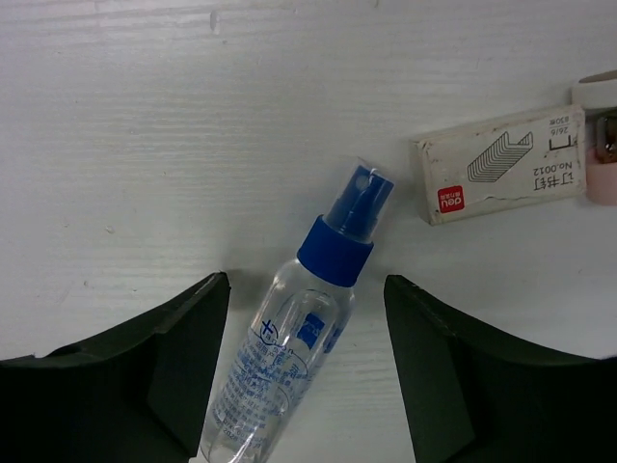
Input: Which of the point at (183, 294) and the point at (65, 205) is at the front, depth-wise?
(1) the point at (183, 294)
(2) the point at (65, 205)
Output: 1
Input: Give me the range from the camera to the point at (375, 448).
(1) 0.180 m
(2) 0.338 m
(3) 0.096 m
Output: 1
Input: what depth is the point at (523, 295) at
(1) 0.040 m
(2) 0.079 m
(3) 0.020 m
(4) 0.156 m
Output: 4
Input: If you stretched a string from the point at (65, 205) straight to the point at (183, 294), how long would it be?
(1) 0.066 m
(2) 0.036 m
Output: 1
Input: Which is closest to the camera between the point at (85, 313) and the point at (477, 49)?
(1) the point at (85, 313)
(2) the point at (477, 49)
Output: 2
